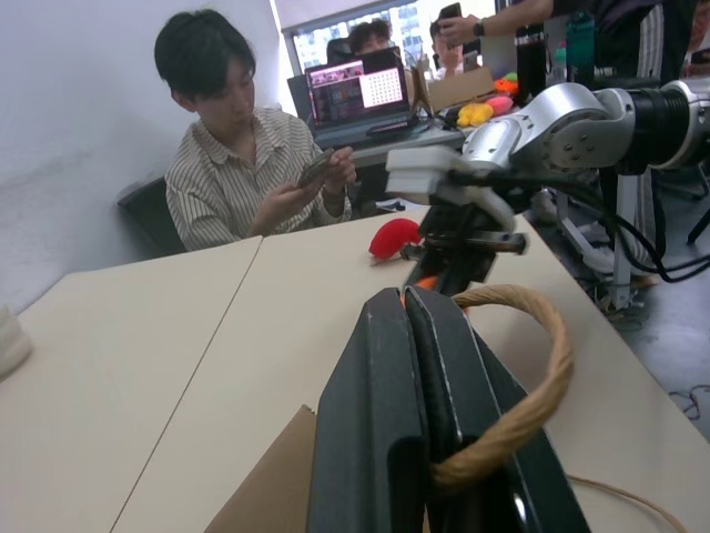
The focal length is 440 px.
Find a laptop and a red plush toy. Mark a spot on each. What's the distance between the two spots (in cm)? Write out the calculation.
Laptop: pixel (358, 93), depth ≈ 138.9 cm
Red plush toy: pixel (401, 232), depth ≈ 57.1 cm
Gap across the image ≈ 51.5 cm
Depth gap = 138.9 - 57.1 = 81.8 cm
Distance = sqrt(gap across the image^2 + depth gap^2) = sqrt(51.5^2 + 81.8^2) = 96.7 cm
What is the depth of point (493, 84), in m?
1.281
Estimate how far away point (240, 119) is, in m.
0.945
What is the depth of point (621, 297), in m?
1.311
